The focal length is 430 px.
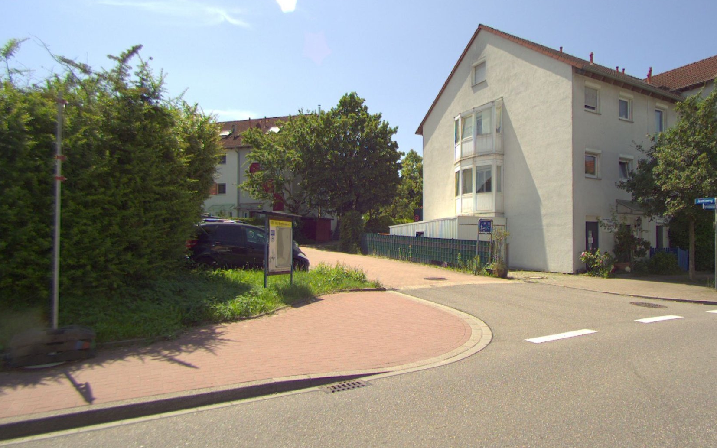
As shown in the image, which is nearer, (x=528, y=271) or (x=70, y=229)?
(x=70, y=229)

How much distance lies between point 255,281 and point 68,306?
404 cm

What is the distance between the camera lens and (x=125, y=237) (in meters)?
6.87

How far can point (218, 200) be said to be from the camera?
133 ft

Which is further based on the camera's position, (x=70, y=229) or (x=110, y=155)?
(x=110, y=155)

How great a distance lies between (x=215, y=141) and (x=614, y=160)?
669 inches

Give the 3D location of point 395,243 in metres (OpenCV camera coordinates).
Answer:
(2.02, 1.00, 22.77)

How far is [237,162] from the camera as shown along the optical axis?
4006 centimetres

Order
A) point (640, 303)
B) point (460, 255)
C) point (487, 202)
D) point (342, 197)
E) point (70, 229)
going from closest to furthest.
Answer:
point (70, 229)
point (640, 303)
point (460, 255)
point (487, 202)
point (342, 197)

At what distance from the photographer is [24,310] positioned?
5778 millimetres

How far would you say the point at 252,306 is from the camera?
25.4 feet

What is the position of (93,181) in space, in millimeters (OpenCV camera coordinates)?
(-3888, -601, 6529)

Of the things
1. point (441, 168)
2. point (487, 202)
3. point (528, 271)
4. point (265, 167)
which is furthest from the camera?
point (265, 167)

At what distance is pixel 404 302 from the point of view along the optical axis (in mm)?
9231

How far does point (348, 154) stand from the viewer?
94.1 ft

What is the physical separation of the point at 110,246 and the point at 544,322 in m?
7.30

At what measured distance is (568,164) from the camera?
56.5ft

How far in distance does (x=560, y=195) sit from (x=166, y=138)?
1544 cm

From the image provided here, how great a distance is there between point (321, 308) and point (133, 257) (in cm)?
333

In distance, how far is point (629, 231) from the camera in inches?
754

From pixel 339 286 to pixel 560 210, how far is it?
11.4 meters

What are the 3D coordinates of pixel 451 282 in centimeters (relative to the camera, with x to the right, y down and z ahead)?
(271, 163, 1226)

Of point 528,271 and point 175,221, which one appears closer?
point 175,221
